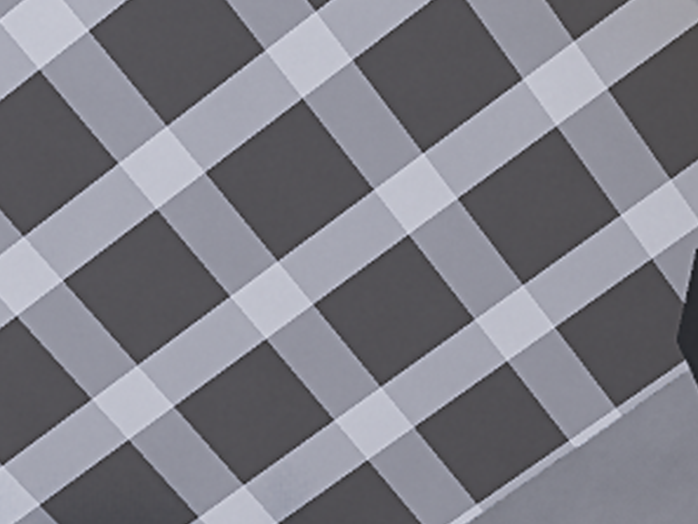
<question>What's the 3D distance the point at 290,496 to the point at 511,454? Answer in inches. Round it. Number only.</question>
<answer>3</answer>
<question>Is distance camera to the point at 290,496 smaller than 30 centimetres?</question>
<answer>No</answer>
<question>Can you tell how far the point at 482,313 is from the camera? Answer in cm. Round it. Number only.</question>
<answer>43</answer>
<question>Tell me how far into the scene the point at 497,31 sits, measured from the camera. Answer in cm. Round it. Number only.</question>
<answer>40</answer>
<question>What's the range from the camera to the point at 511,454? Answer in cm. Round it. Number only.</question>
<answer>45</answer>
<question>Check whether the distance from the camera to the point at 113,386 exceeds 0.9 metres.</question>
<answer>No</answer>
